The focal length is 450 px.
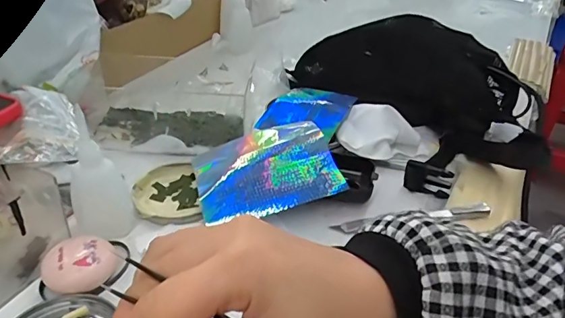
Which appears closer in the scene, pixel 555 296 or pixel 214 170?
pixel 555 296

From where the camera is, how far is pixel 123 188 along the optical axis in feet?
1.206

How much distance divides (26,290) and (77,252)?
4.2 centimetres

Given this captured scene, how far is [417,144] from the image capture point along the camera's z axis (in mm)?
486

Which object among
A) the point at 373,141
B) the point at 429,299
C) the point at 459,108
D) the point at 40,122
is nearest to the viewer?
the point at 429,299

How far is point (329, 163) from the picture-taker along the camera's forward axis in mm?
404

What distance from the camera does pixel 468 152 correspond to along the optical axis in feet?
1.521

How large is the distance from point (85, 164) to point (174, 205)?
91 mm

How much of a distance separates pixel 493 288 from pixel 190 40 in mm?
675

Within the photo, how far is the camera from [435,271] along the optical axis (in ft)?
0.673

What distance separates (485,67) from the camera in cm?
51.1

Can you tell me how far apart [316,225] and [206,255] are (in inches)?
8.30

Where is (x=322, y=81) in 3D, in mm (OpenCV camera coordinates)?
(56, -109, 636)

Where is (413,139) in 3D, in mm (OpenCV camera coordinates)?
(141, -21, 485)

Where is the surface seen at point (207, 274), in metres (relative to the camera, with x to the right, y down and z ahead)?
(-0.030, 0.046, 0.182)

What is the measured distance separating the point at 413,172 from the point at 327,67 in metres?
0.253

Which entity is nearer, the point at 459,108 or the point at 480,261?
the point at 480,261

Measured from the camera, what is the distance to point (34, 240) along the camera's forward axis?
327 millimetres

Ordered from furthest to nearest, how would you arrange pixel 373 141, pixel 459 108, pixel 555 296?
pixel 459 108, pixel 373 141, pixel 555 296

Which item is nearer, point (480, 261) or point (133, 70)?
point (480, 261)

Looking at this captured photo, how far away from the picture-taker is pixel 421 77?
0.541 metres

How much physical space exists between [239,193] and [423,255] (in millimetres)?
208

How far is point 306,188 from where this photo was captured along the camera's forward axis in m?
0.390
